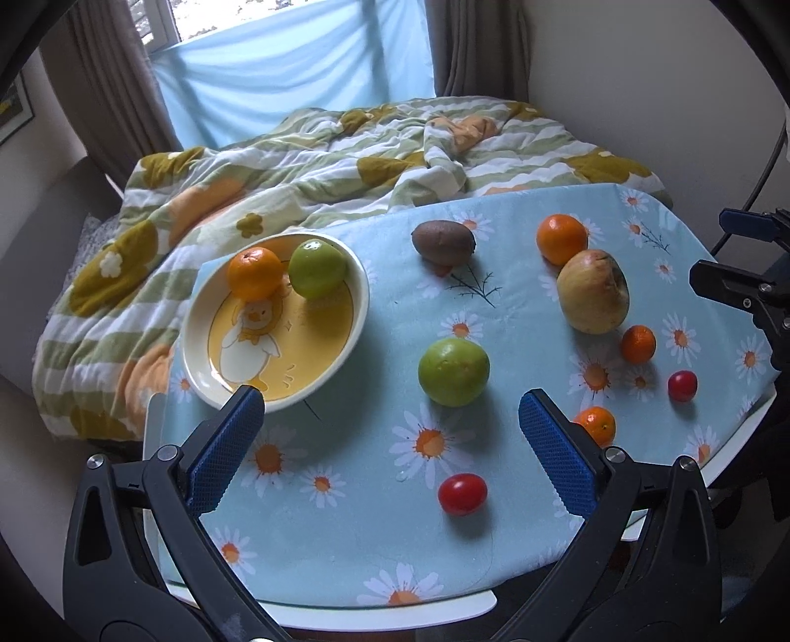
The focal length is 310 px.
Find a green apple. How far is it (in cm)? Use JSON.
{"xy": [454, 369], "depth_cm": 19.4}
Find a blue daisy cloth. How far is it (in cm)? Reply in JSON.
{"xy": [330, 513], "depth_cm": 18.2}
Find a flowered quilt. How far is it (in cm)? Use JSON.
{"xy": [198, 204], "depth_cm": 67.0}
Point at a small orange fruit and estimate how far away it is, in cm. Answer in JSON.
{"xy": [561, 237], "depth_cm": 26.2}
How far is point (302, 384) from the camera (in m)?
0.240
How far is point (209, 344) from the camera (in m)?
0.272
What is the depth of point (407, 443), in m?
0.210
